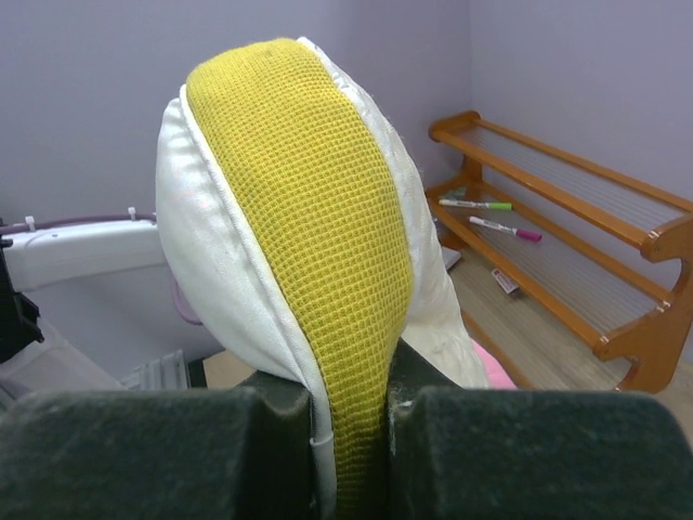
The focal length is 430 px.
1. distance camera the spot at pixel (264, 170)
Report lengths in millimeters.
81 millimeters
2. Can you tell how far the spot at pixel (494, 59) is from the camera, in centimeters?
76.1 centimeters
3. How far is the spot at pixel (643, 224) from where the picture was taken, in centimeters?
47.9 centimeters
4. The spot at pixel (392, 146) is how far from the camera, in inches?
3.5 inches
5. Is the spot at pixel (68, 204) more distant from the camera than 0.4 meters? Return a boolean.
true
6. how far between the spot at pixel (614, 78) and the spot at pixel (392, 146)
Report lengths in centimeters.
63.9 centimeters
